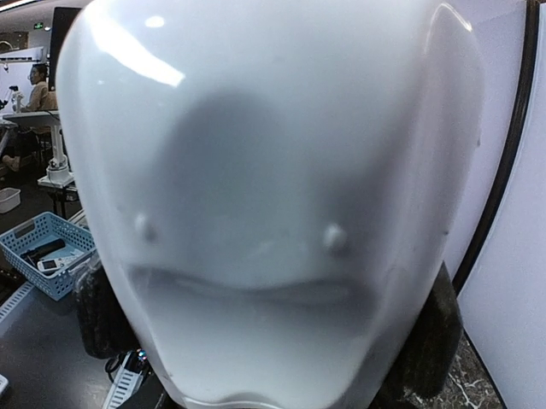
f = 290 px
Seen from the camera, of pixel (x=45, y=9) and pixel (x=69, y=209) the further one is pixel (x=45, y=9).
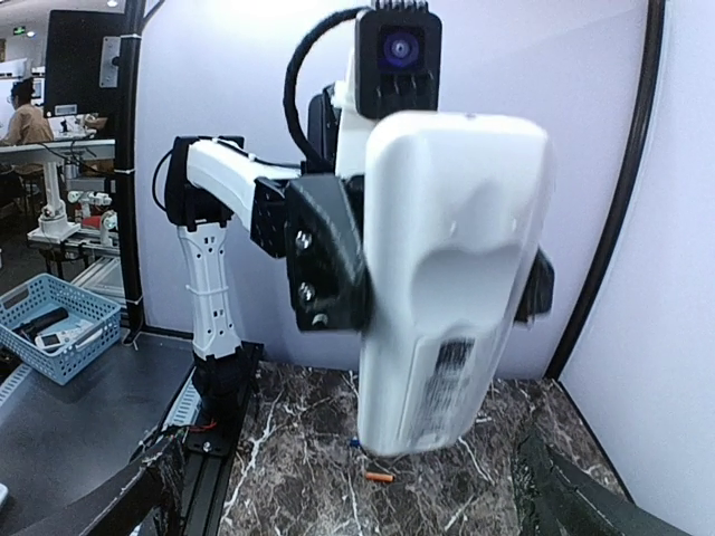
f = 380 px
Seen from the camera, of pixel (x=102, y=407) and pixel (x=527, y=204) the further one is pixel (x=102, y=407).
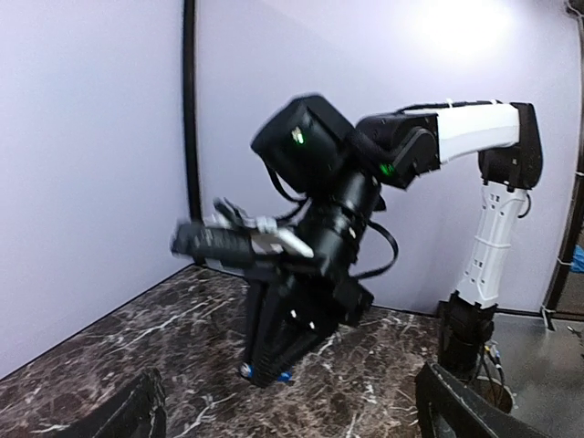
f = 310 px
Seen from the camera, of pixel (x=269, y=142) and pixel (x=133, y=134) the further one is pixel (x=133, y=134).
